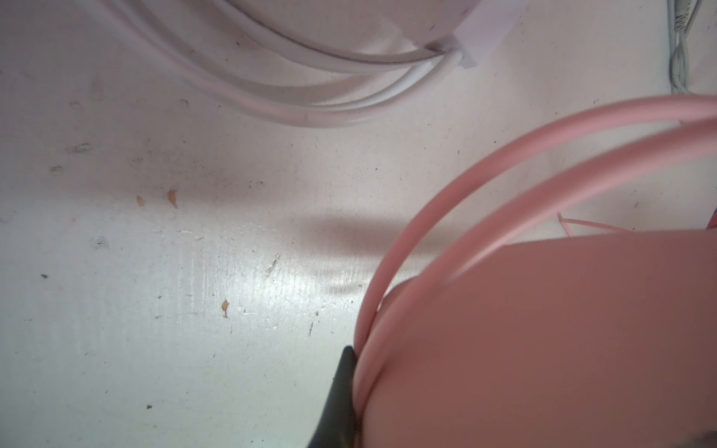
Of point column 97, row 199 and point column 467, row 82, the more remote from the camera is point column 467, row 82.
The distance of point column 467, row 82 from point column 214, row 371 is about 23.7 centimeters.
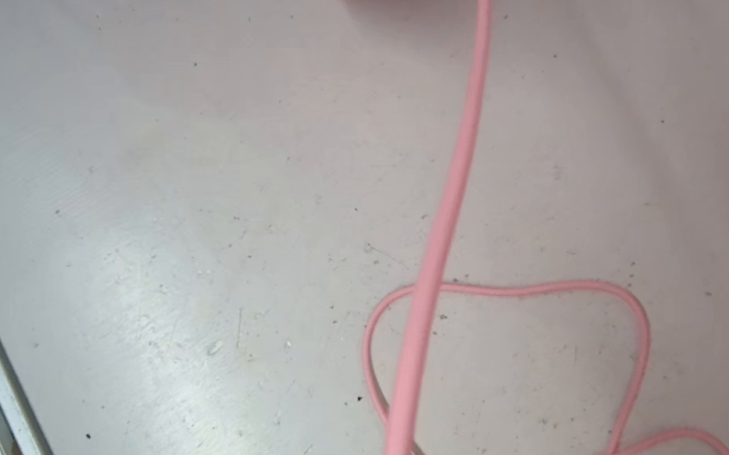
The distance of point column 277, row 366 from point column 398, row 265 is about 8.5 centimeters.
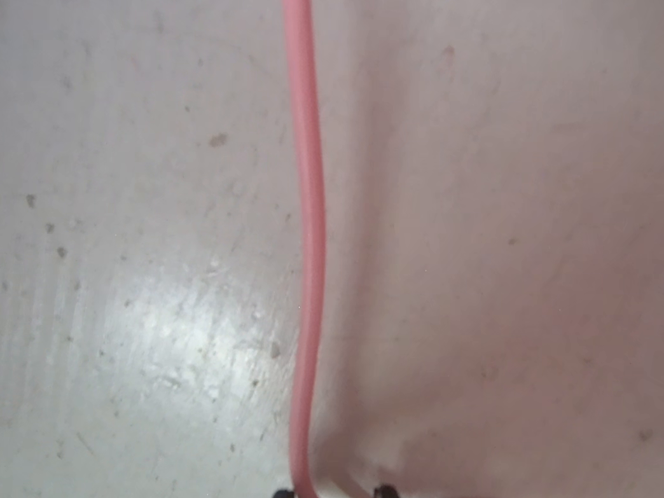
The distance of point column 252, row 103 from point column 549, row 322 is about 7.1 centimeters.
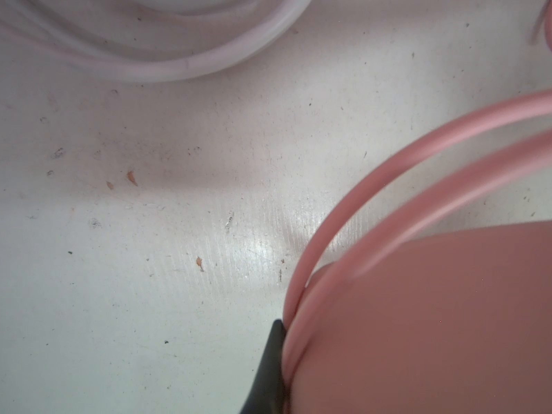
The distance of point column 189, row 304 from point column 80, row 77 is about 13.9 centimeters.
